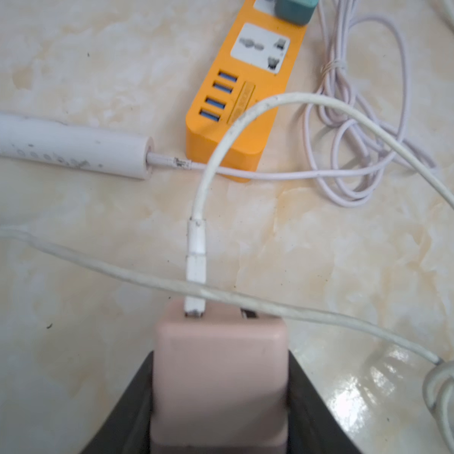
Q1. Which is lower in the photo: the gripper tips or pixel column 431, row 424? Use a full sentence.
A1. Pixel column 431, row 424 is lower in the photo.

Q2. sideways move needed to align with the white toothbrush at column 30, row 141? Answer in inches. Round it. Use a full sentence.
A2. Laterally, the white toothbrush at column 30, row 141 lies away from the gripper tips by 4 in left.

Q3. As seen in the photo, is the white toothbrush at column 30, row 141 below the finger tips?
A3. No.

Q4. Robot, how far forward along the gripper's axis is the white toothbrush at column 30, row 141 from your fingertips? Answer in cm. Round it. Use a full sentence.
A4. In the gripper's forward direction, the gap from the tips to the white toothbrush at column 30, row 141 measures 8 cm.

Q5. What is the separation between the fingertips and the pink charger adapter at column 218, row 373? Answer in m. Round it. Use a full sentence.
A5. The pink charger adapter at column 218, row 373 lies roughly 0.03 m from the fingertips.

